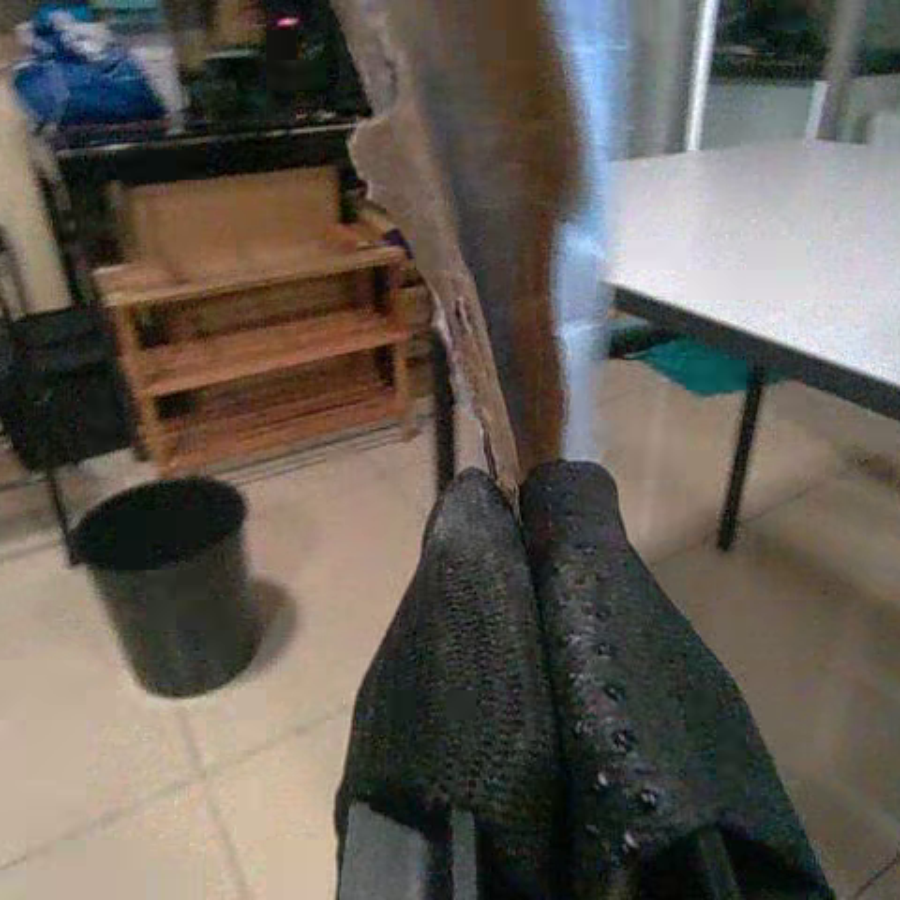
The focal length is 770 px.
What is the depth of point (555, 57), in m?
0.084
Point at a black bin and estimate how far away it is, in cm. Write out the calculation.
Location: (169, 580)
Opposite edges: (110, 618), (245, 553)
Apparent size = √((245 - 110)² + (618 - 553)²) = 150 px
Real size ≈ 18.6 cm
Depth = focal length · real size / apparent size = 770 · 18.6 / 150 = 95.5 cm
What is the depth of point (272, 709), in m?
1.021
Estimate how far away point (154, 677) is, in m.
1.028
